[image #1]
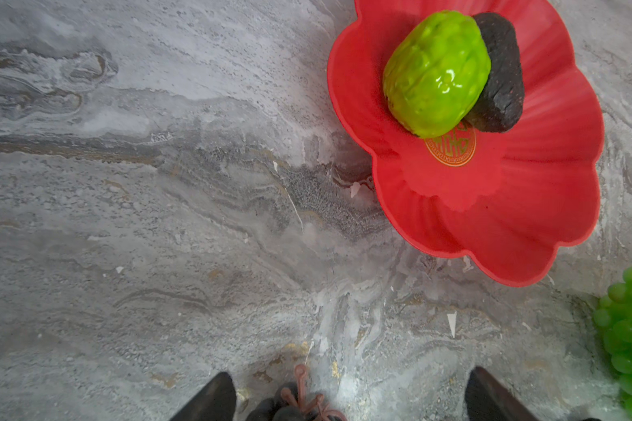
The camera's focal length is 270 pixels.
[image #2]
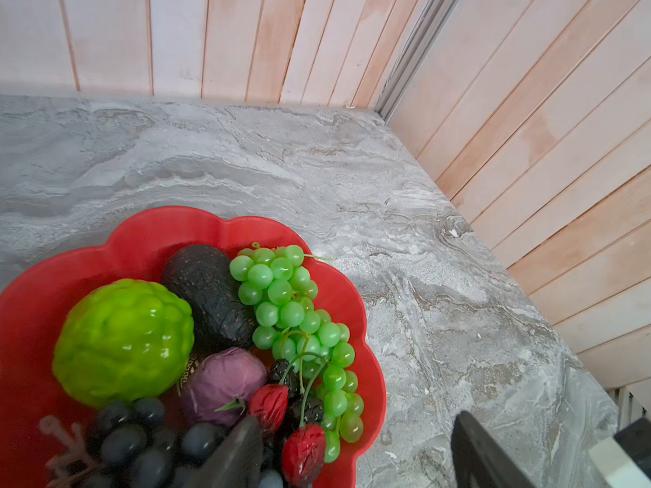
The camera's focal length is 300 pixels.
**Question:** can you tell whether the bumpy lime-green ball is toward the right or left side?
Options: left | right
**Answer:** left

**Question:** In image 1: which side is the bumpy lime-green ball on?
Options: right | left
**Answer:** right

